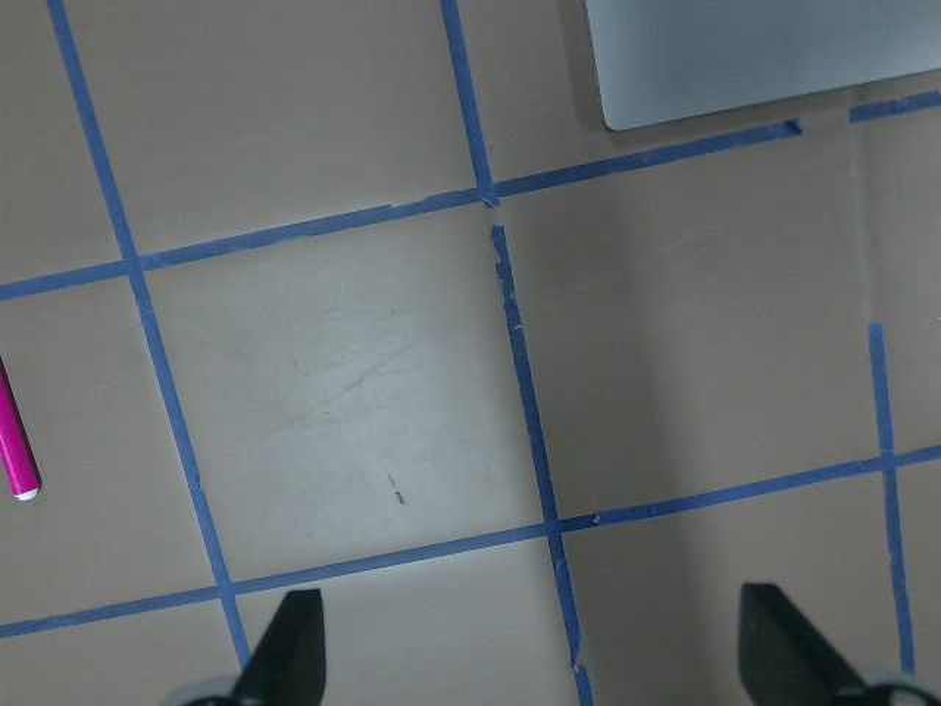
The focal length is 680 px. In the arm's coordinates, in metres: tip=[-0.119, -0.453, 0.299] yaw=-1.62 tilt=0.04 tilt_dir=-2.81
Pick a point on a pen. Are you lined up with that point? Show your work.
Pen: pixel (15, 447)
Going straight down, the gripper lands at: (489, 373)
Gap right in the picture ≈ -0.326 m
Gap up in the picture ≈ -0.043 m
Picture right, in the arm's axes = (cos(yaw), sin(yaw)) = (cos(-1.62), sin(-1.62)) = (-0.049, -0.999)
Picture up, in the arm's axes = (-sin(yaw), cos(yaw)) = (0.999, -0.049)
Move = gap right × picture right + gap up × picture up = -0.326 × (-0.049, -0.999) + (-0.043) × (0.999, -0.049) = (-0.027, 0.328) m
New position = tip + move = (-0.119, -0.453) + (-0.027, 0.328) = (-0.146, -0.125) m
Length of the move = √((-0.027)² + 0.328²) = 0.329 m
Lined up (within 0.02 m)? 0.329 ≥ 0.02, so no
